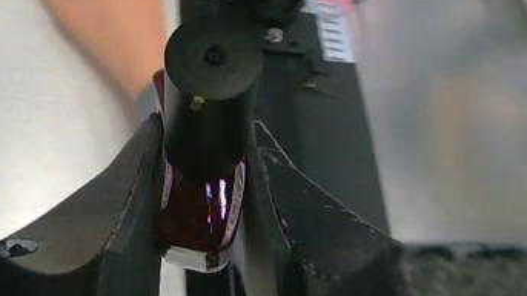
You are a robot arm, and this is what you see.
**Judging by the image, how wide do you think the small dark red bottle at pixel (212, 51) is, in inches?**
approximately 0.6 inches

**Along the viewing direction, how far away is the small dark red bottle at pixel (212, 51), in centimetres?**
approximately 9.5 centimetres

